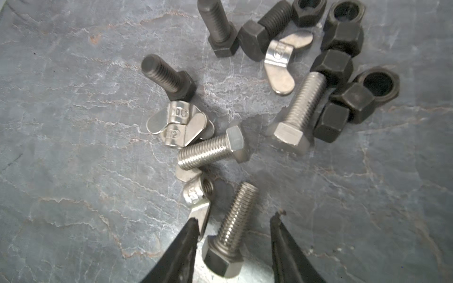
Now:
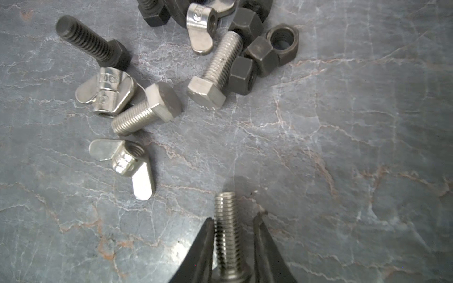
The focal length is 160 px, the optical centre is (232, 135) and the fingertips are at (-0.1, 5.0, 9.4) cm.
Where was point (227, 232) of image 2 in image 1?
out of view
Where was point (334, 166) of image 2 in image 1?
[441, 235]
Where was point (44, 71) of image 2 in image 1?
[110, 94]
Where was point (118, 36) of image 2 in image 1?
[182, 65]
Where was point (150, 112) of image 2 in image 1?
[222, 150]
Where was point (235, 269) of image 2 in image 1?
out of view
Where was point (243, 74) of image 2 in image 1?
[338, 125]
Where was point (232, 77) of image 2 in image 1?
[324, 126]
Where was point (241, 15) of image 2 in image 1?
[333, 59]
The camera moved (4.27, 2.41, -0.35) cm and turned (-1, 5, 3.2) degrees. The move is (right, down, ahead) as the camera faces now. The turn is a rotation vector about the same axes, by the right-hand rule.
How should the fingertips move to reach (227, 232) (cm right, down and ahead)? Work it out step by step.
Same point in image 1: out of view, so can't triangulate
Depth ≈ 9.1 cm
Right of the camera ≈ -0.2 cm
Down from the camera ≈ 5.2 cm
From the fingertips = (right, down, depth) - fingertips = (-0.2, 5.2, 9.1) - (-0.1, 5.0, 9.4) = (-0.1, 0.2, -0.3) cm
If I closed now, would that point be between the fingertips? yes
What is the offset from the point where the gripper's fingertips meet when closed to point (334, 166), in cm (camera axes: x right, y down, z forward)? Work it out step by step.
Same point in image 1: (441, 235)
Lens distortion: small
Without the rotation = (441, 235) rotated by (1, -5, -3.2) degrees = (410, 211)
Parallax in x = 410 - 334 = 76 px
Pixels from centre = 410 - 232 = 178 px
Depth = (focal length × move right - pixels from centre × move ahead) / parallax = (160 × 4.27 - 178 × (-0.35)) / 76 = (683.2 - (-62.3)) / 76 = 745.5 / 76 = 9.8 cm
Right of the camera = (x - centre x) × depth / focal length = (334 - 232) × 9.8 / 160 = 6.2 cm
Down from the camera = (y - centre y) × depth / focal length = (166 - 135) × 9.8 / 160 = 1.9 cm
From the fingertips = (right, down, depth) - fingertips = (6.2, 1.9, 9.8) - (-0.1, 5.0, 9.4) = (6.3, -3.1, 0.4) cm
If I closed now, would that point be between the fingertips? no
